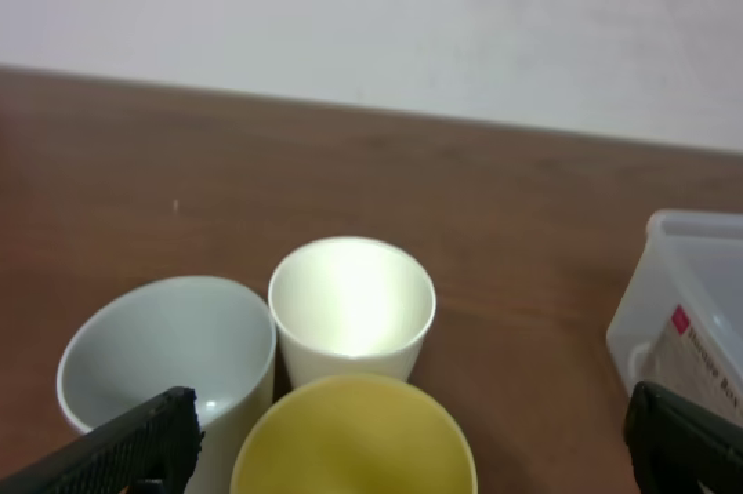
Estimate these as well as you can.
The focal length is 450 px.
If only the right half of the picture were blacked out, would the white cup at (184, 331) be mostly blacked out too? No.
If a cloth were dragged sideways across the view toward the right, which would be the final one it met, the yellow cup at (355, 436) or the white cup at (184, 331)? The yellow cup.
